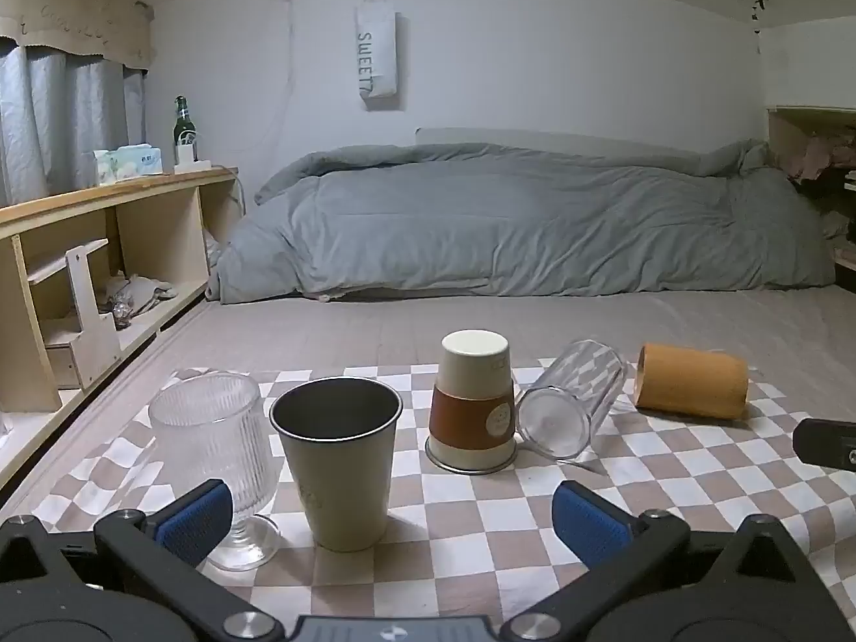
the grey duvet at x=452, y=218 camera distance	1132 mm.
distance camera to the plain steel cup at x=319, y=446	274 mm.
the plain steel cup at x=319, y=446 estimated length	118 mm.
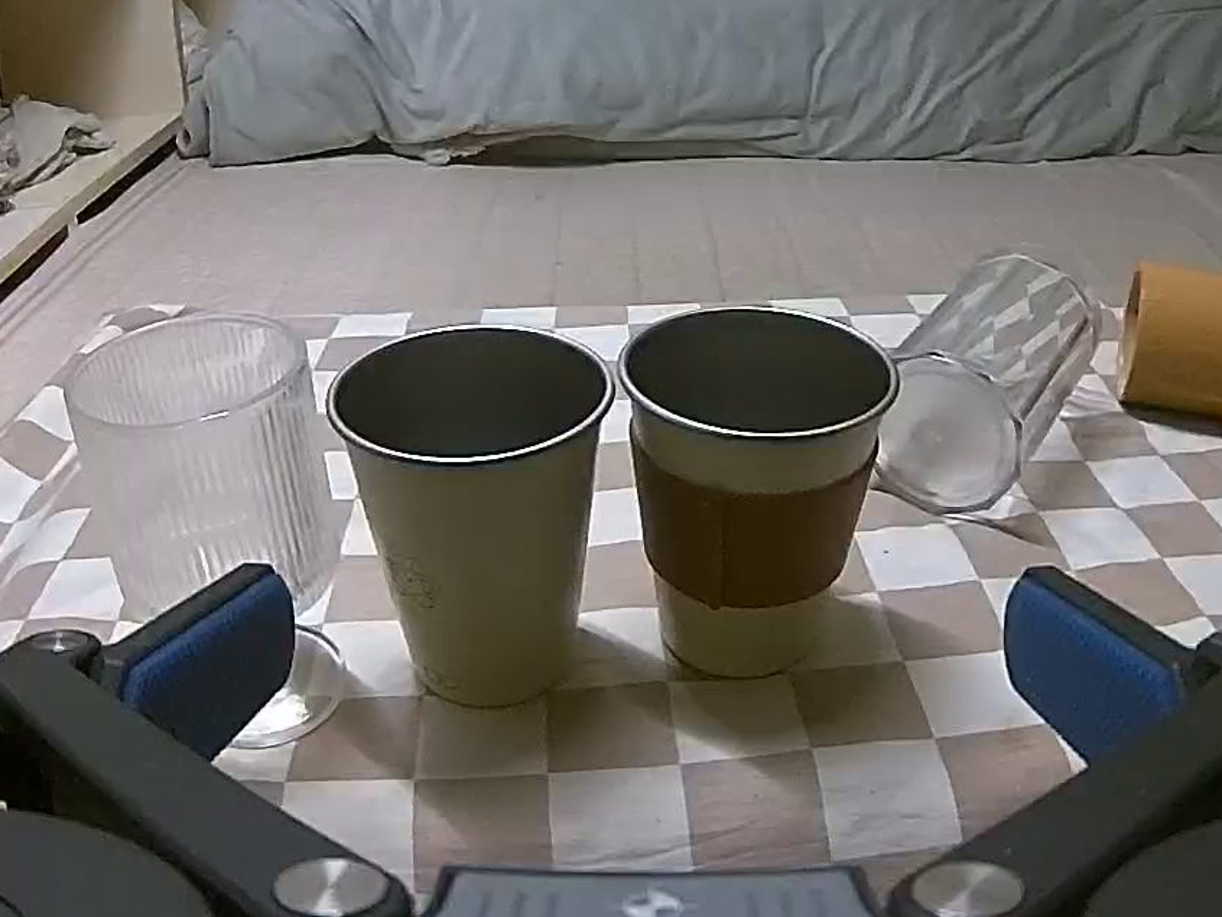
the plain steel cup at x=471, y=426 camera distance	350 mm.
